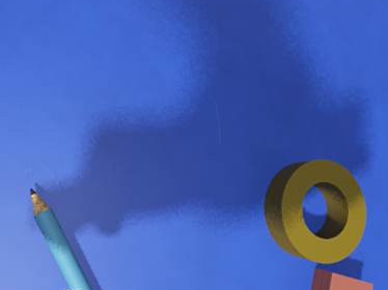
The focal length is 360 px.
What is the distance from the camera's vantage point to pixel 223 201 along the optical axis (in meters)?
0.21

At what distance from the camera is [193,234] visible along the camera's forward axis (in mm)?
198

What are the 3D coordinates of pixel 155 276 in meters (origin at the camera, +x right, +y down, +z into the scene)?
(-0.020, 0.068, 0.188)

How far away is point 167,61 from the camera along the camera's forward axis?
0.677 ft

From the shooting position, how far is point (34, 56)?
18.3 centimetres

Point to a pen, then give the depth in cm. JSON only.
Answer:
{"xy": [82, 282], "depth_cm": 16.9}

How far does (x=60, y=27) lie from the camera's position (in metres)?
0.19

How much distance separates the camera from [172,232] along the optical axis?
194 mm

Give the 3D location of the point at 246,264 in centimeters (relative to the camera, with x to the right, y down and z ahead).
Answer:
(3.0, 6.8, 20.6)

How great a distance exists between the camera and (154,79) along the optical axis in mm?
202

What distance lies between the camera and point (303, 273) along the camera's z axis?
0.22 metres
